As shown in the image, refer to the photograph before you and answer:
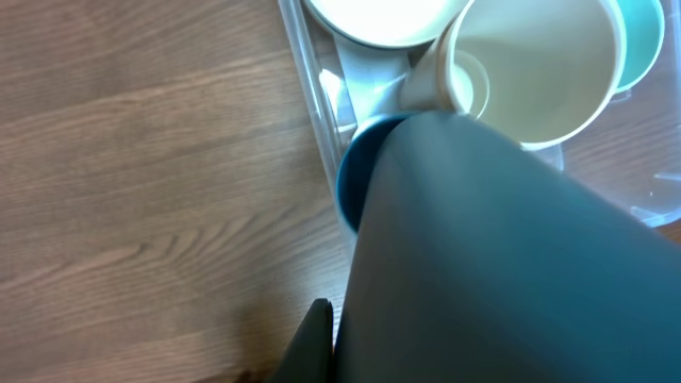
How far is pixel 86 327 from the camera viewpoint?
0.405m

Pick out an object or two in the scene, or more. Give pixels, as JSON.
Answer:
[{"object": "held cup", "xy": [511, 255]}, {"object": "cream cup", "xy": [532, 73]}]

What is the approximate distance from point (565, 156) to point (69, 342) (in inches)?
24.43

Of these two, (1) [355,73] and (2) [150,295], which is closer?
(1) [355,73]

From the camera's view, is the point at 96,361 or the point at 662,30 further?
the point at 96,361

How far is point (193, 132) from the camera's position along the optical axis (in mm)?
372

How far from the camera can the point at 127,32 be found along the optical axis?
35.2 centimetres

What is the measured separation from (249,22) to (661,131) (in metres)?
0.426

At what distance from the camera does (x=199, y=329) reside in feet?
1.352

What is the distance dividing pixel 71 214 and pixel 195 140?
0.535 feet

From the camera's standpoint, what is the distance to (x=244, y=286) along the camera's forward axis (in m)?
0.405

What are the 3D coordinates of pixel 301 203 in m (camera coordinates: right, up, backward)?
(-0.046, -0.013, -0.391)

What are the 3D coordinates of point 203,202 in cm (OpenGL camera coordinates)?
(-15.5, -1.1, -38.6)

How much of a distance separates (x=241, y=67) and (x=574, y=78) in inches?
11.77

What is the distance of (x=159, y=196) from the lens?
38.2 cm

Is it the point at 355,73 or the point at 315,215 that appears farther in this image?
the point at 315,215

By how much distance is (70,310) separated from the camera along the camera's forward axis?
0.400 m

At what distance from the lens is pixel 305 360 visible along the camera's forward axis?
6.3 cm
